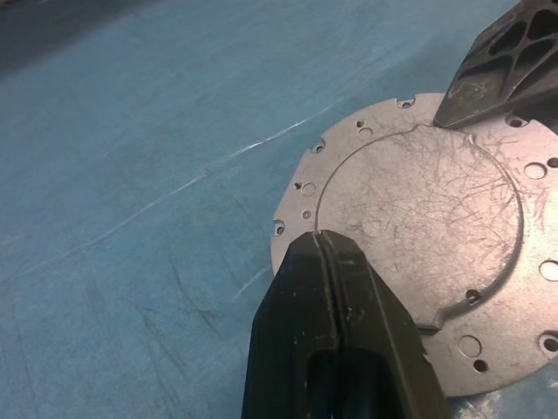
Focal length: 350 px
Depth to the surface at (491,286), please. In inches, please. 3.6
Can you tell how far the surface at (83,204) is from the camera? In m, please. 0.194
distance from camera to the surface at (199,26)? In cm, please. 28.3
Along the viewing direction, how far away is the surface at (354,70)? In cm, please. 21.5
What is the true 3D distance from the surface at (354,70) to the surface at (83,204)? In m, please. 0.184
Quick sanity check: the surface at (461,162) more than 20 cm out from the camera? nope
